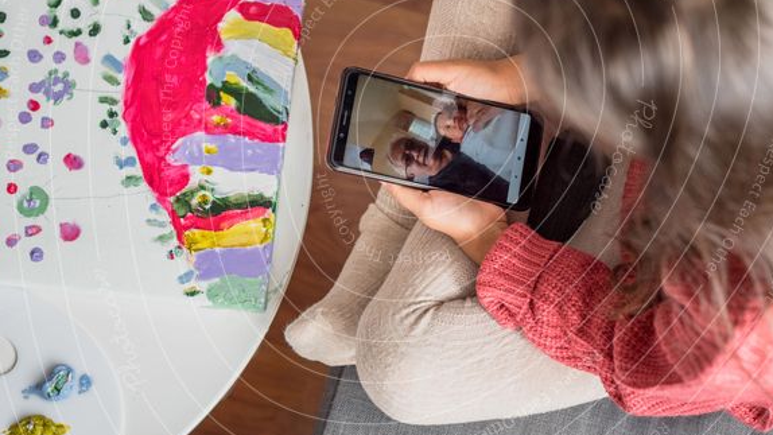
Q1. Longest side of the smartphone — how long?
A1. 6.0 in

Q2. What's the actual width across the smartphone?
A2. 2.9 in

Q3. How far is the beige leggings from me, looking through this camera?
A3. 32.3 in

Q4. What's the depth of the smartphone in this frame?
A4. 31.5 in

